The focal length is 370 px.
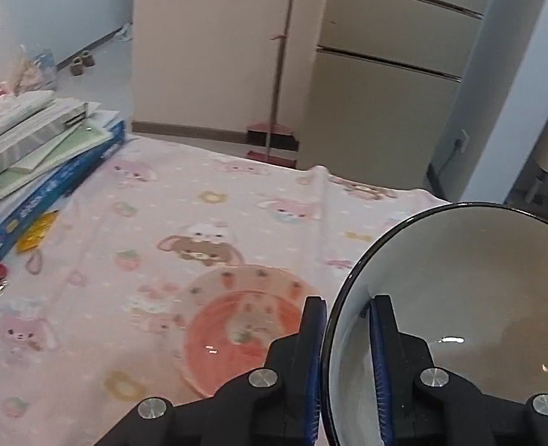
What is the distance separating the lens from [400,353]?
8.6cm

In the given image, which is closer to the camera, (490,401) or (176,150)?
(490,401)

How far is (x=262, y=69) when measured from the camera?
1.626m

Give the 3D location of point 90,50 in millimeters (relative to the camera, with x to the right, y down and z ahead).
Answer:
(-1861, -1598, 2965)

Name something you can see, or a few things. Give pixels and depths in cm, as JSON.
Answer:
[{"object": "pink cartoon tablecloth", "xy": [157, 239], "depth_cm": 40.0}, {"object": "fridge", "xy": [408, 35], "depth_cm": 102.1}, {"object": "broom", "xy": [276, 86], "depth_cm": 144.1}]

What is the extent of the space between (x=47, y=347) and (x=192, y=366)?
0.509 feet

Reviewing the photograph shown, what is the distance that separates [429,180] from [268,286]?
1.817 m

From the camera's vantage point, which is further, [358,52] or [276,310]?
[358,52]

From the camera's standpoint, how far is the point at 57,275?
33.9 centimetres

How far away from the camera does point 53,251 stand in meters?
0.359

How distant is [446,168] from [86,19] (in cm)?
319.9

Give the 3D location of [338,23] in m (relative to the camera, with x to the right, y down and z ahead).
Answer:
(0.183, -0.636, 1.039)

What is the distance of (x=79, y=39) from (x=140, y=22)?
67.85 inches

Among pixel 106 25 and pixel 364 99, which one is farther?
pixel 106 25

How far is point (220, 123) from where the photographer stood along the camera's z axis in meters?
1.853

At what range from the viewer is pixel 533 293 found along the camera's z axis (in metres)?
0.119

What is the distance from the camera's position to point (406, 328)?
0.128 metres

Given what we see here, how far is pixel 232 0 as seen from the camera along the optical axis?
1.432m
